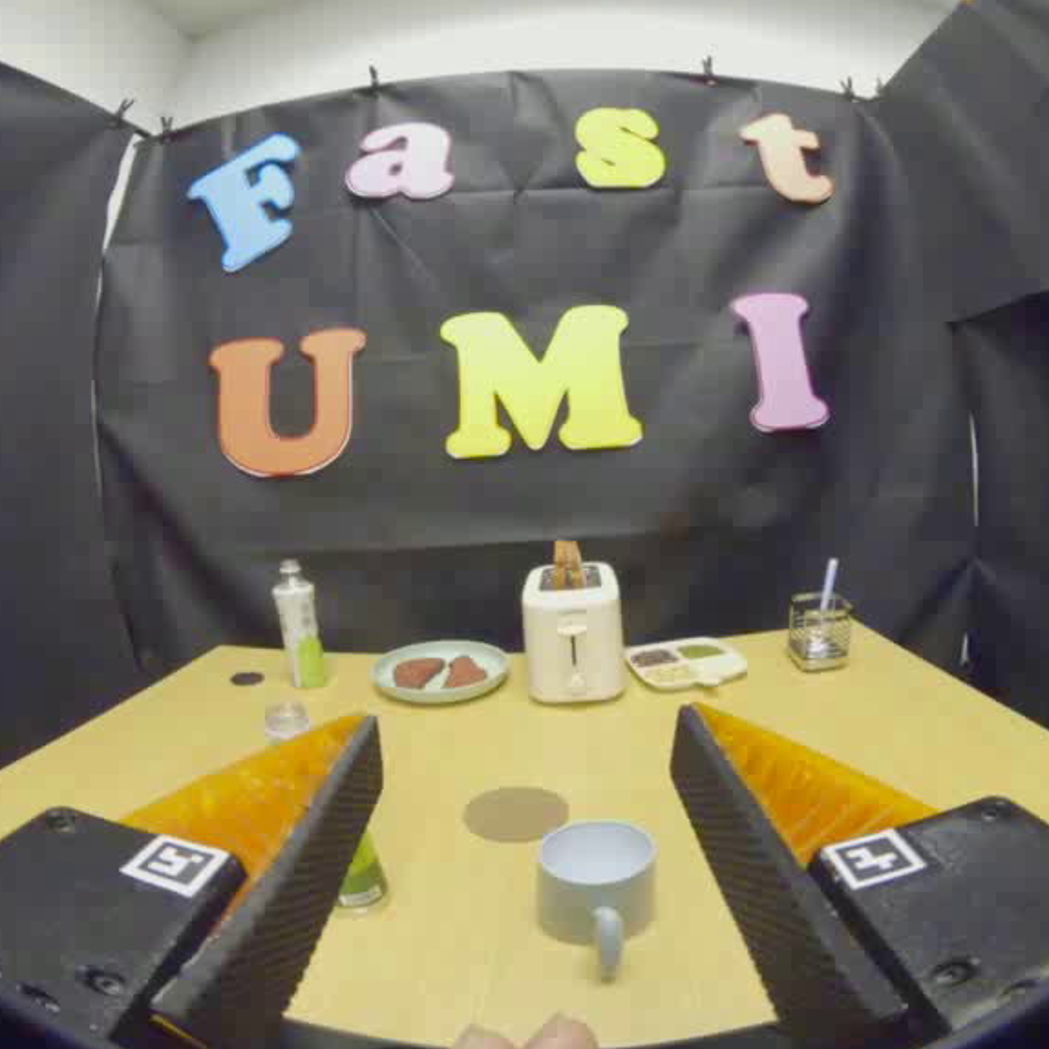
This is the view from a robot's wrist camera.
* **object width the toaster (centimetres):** 12
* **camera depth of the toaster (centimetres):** 69
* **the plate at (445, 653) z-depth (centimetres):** 88
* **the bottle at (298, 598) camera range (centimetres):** 79
